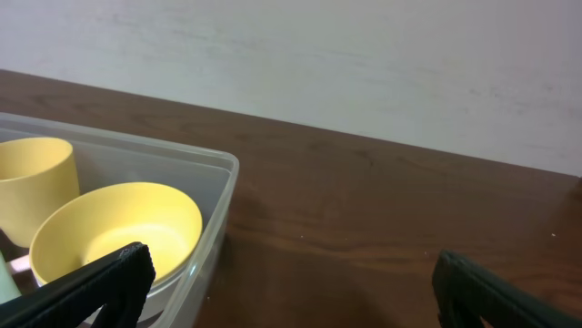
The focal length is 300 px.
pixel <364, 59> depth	0.52 m
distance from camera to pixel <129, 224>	0.28 m
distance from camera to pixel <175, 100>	0.61 m
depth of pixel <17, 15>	0.57 m
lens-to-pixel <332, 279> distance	0.30 m
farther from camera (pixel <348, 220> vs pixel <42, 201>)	Pixel <348, 220>
